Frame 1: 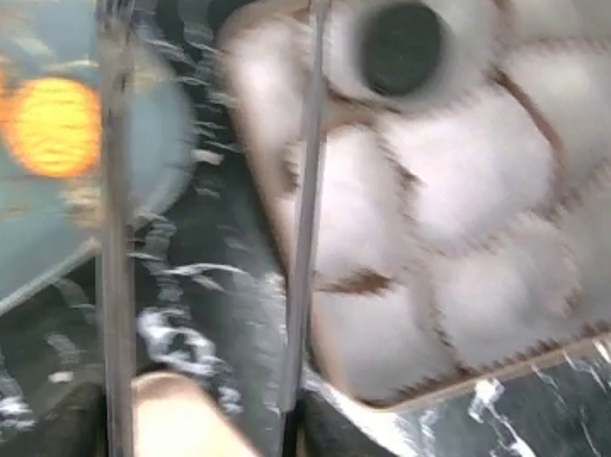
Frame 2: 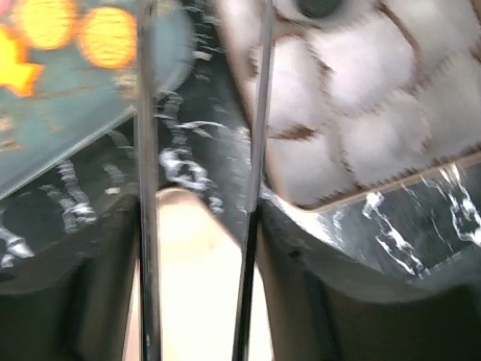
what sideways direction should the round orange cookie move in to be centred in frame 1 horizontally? right
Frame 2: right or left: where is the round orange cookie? left
